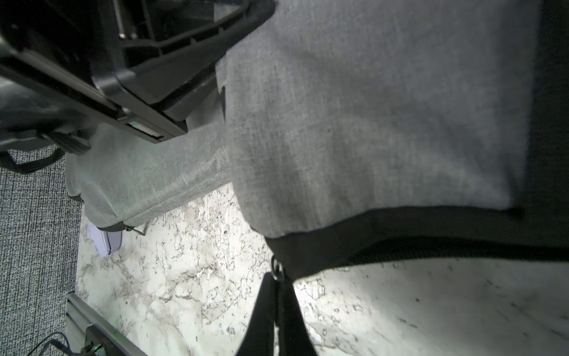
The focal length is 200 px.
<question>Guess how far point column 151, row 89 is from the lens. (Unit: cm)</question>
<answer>9.2</answer>
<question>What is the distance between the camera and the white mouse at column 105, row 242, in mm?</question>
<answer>337</answer>
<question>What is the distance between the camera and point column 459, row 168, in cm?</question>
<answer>7.1</answer>
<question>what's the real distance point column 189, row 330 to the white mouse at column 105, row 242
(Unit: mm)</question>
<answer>236</answer>
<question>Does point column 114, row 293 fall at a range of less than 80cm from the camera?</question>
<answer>Yes</answer>
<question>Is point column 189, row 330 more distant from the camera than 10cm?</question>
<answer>Yes</answer>
